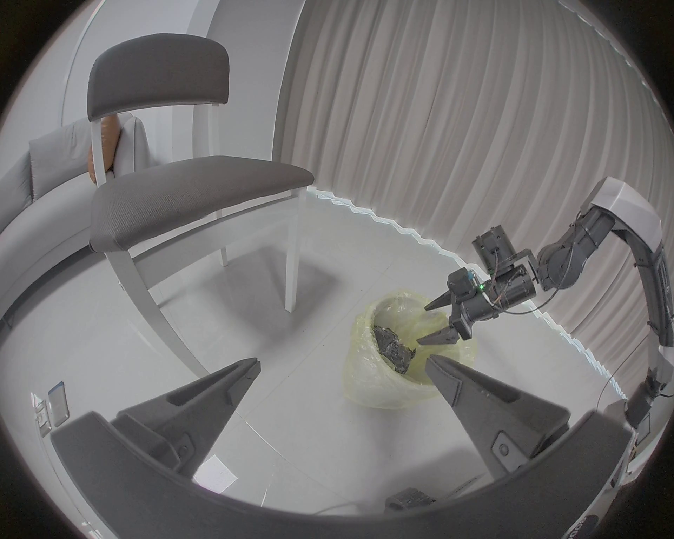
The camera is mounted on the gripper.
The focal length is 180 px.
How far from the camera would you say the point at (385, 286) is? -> 82.4 cm
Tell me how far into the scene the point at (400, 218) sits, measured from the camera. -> 141.6 cm
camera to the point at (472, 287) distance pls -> 24.8 cm
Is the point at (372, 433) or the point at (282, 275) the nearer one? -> the point at (372, 433)
